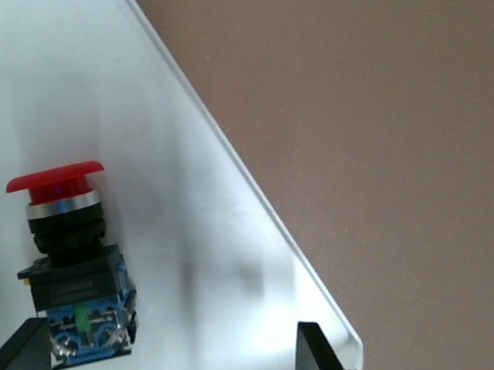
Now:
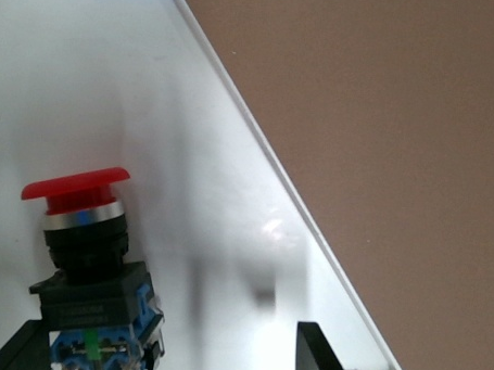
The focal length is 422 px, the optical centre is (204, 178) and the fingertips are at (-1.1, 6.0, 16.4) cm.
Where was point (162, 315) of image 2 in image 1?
[135, 291]
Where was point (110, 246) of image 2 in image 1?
[89, 231]
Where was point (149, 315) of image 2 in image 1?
[127, 289]
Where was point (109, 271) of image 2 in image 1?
[90, 252]
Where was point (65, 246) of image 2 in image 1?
[48, 233]
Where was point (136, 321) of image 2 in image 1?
[120, 293]
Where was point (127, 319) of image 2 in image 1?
[114, 290]
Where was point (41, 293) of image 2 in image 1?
[30, 277]
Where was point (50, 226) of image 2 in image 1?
[33, 215]
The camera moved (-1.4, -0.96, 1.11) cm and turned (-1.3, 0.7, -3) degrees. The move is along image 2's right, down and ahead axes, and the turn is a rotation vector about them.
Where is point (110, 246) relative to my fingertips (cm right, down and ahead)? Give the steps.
Same point in image 1: (89, 231)
Lens distortion: small
Corrected for the turn = (89, 231) rotated by (1.3, -0.7, 3) degrees = (81, 215)
Disparity in y = 215 - 246 = -31 px
Pixels from centre = 215 - 178 = 37 px
Depth = (focal length * move down - pixels from centre * move ahead) / disparity = (422 * (-0.96) - 37 * 1.11) / (-31) = (-405.12 - 41.07) / (-31) = -446.19 / (-31) = 14.4 cm
Right of the camera = (x - centre x) * depth / focal length = (110 - 204) * 14.4 / 422 = -3.2 cm
Down from the camera = (y - centre y) * depth / focal length = (246 - 178) * 14.4 / 422 = 2.3 cm
From the fingertips = (right, down, depth) - fingertips = (-3.2, 2.3, 14.4) - (-1.1, 6.0, 16.4) = (-2.1, -3.7, -2.0) cm
If I closed now, would that point be between the fingertips? no
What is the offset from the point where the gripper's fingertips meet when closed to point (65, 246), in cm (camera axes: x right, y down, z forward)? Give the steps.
Same point in image 1: (48, 233)
Lens distortion: small
Corrected for the turn = (48, 233) rotated by (1.3, -0.7, 3) degrees = (40, 215)
Disparity in y = 215 - 246 = -31 px
Pixels from centre = 215 - 178 = 37 px
Depth = (focal length * move down - pixels from centre * move ahead) / disparity = (422 * (-0.96) - 37 * 1.11) / (-31) = (-405.12 - 41.07) / (-31) = -446.19 / (-31) = 14.4 cm
Right of the camera = (x - centre x) * depth / focal length = (65 - 204) * 14.4 / 422 = -4.7 cm
Down from the camera = (y - centre y) * depth / focal length = (246 - 178) * 14.4 / 422 = 2.3 cm
From the fingertips = (right, down, depth) - fingertips = (-4.7, 2.3, 14.4) - (-1.1, 6.0, 16.4) = (-3.6, -3.7, -2.0) cm
If I closed now, would that point be between the fingertips? no
